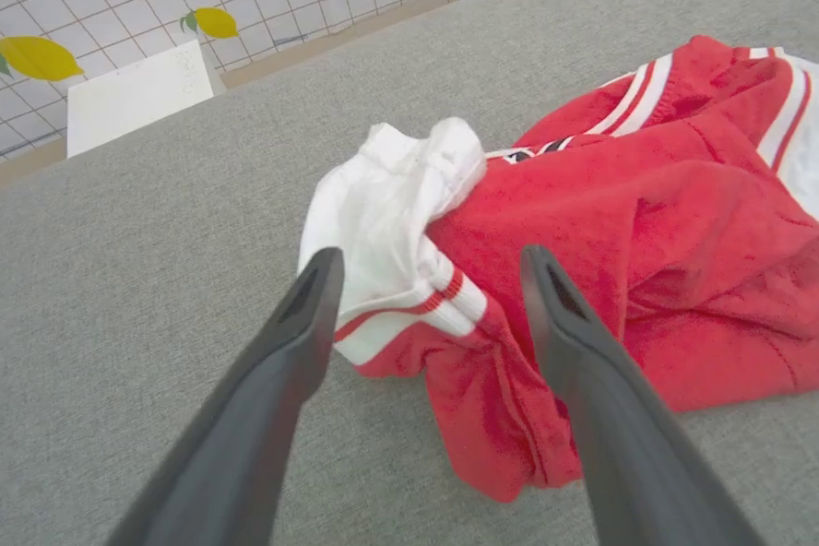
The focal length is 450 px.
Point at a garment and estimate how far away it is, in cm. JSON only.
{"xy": [712, 325], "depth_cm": 16.4}
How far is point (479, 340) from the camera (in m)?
0.125
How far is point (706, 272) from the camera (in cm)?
15.5
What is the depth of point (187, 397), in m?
0.193
